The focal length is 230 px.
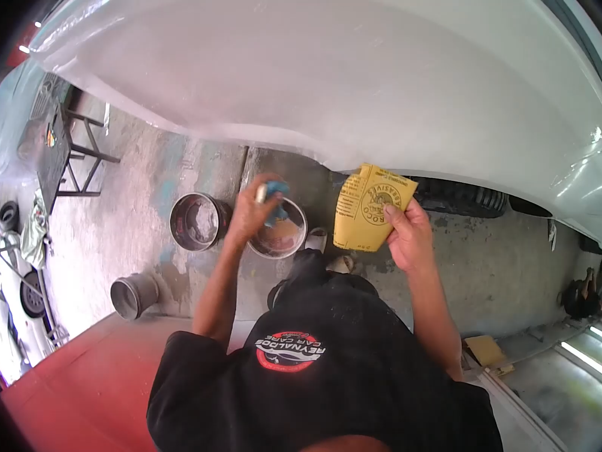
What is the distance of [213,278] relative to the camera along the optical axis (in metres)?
0.411

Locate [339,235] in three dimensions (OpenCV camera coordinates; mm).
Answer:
(59, 15, 353)

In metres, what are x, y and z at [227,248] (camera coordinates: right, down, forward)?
(-0.141, 0.041, 0.426)

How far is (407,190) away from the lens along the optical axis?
32.5 cm

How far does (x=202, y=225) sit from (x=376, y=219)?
120.9 cm

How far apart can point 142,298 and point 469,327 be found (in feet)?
8.533

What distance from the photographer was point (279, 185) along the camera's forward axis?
1.485 feet

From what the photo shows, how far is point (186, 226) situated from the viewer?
1.295m

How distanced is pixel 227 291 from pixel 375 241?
287 mm

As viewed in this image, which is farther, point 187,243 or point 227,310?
point 187,243

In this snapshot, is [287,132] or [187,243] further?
[187,243]

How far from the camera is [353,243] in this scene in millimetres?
358

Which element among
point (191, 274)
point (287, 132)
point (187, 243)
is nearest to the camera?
point (287, 132)

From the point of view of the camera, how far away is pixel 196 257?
150.6 cm

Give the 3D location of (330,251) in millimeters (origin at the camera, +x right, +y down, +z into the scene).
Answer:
(194, 168, 1495)

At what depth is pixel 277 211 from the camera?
18.42 inches

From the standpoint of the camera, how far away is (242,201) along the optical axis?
0.432 m

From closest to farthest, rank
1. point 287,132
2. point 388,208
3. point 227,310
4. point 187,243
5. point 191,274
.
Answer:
point 388,208 → point 227,310 → point 287,132 → point 187,243 → point 191,274

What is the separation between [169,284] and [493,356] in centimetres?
283.0

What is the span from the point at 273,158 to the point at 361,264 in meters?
0.878

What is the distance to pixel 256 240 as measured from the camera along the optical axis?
1300mm

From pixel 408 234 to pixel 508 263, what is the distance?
2.012 meters
